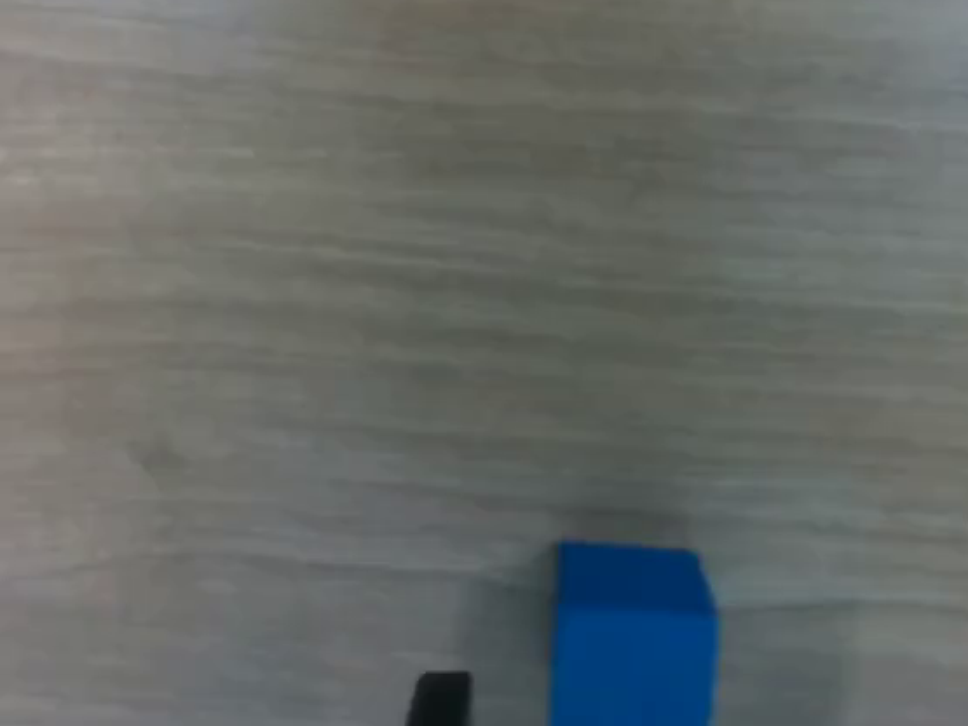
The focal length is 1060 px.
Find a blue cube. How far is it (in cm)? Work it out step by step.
Pixel: (632, 646)
Edges: (551, 641), (716, 647)
Span in the image = √((716 - 551)² + (647 - 641)²) = 165 px
Physical span ≈ 2.5 cm
Depth = focal length · physical span / span in the image = 1060 · 2.5 / 165 = 16.1 cm
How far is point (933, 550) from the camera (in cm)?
18.8
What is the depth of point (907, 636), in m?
0.192
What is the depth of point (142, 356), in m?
0.181
